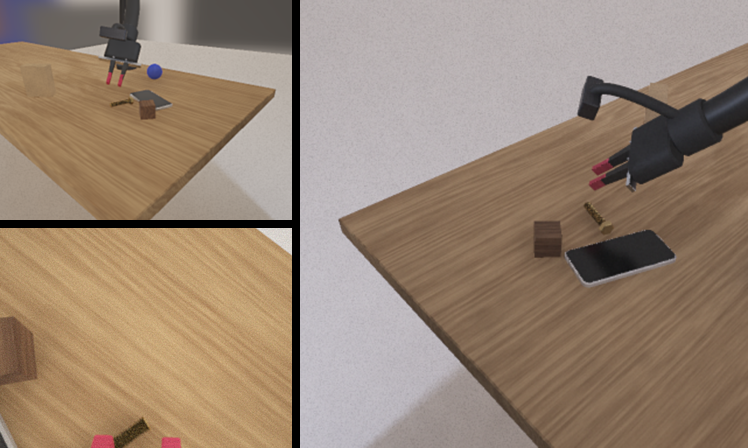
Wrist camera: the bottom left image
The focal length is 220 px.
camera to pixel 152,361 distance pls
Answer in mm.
183 millimetres.

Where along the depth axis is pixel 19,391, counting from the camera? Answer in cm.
16.3 centimetres.

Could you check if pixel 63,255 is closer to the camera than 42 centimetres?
Yes.

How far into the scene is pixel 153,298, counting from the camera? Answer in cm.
19.9 centimetres.

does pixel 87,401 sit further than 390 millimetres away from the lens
No.

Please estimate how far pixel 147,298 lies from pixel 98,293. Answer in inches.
1.7 inches.

